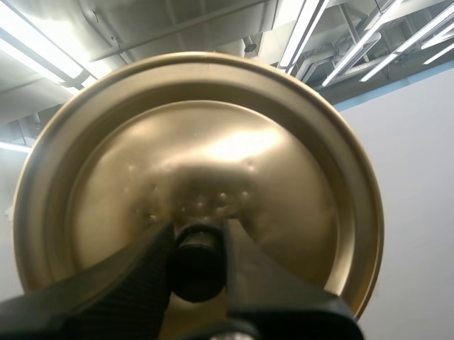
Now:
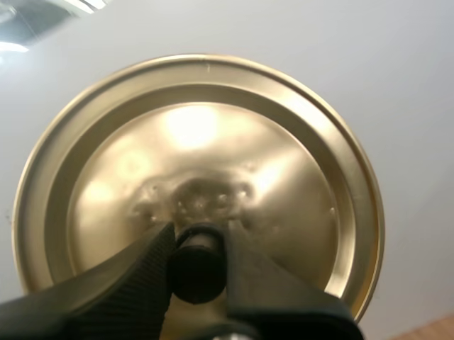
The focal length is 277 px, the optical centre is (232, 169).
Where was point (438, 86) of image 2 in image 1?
[438, 238]
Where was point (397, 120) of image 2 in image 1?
[407, 263]
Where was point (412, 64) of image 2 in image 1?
[412, 219]
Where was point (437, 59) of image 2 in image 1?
[432, 217]
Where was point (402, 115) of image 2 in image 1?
[411, 260]
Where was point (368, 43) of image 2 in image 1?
hidden
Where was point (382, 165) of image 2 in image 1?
[399, 304]
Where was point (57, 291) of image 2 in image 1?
on the gripper
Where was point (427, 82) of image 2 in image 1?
[427, 234]
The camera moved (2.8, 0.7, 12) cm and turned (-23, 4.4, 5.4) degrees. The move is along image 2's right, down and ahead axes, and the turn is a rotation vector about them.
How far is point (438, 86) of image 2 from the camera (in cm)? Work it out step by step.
Match in image 1: (438, 238)
Lens distortion: small
Corrected for the turn = (438, 238) rotated by (23, -4.4, -5.4) degrees = (406, 107)
Disparity in x = 406 - 438 = -32 px
Pixels from centre = 406 - 232 = 174 px
Depth = (focal length * move right - pixels from centre * move ahead) / disparity = (277 * 2.8 - 174 * 12) / (-32) = (775.6 - 2088) / (-32) = -1312.4 / (-32) = 41.0 cm
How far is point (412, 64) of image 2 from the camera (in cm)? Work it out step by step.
Match in image 1: (412, 219)
Lens distortion: small
Corrected for the turn = (412, 219) rotated by (23, -4.4, -5.4) degrees = (385, 91)
Disparity in x = 385 - 412 = -27 px
Pixels from centre = 385 - 232 = 153 px
Depth = (focal length * move right - pixels from centre * move ahead) / disparity = (277 * 2.8 - 153 * 12) / (-27) = (775.6 - 1836) / (-27) = -1060.4 / (-27) = 39.3 cm
